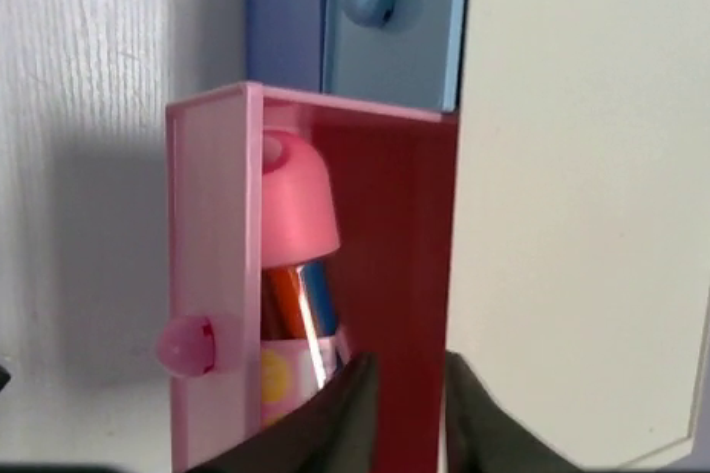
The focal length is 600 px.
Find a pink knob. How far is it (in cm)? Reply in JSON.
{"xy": [185, 343], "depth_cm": 17.6}
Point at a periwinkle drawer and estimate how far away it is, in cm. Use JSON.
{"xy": [352, 3], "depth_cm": 19.0}
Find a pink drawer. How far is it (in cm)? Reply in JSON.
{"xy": [383, 245], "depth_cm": 21.5}
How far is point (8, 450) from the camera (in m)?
0.259
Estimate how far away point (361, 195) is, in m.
0.224
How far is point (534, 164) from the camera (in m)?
0.198
